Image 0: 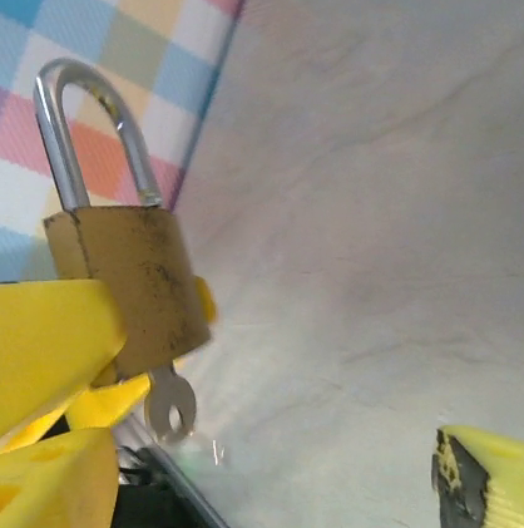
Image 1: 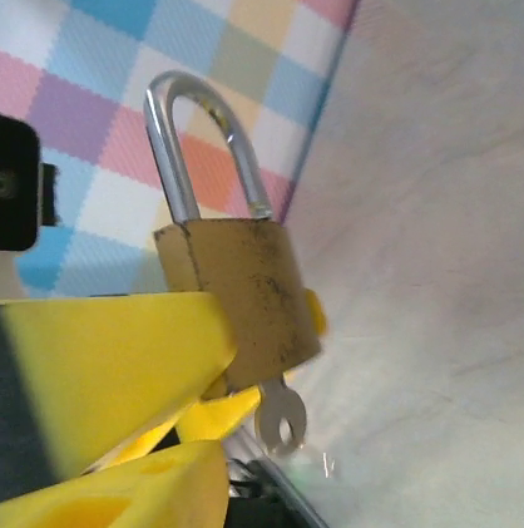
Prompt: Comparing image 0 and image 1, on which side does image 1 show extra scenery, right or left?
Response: Left

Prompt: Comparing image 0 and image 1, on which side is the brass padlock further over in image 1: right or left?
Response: Right

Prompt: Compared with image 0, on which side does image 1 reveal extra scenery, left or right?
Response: Left

